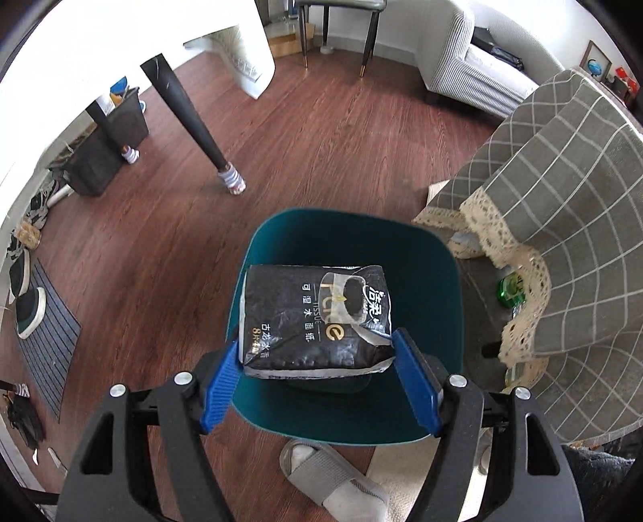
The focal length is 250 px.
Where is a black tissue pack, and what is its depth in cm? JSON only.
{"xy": [316, 317], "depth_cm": 11.0}
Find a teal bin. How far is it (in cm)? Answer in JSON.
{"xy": [438, 257], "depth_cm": 25.9}
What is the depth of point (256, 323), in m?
0.11
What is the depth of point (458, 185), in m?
0.37
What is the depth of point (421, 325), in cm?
28.5
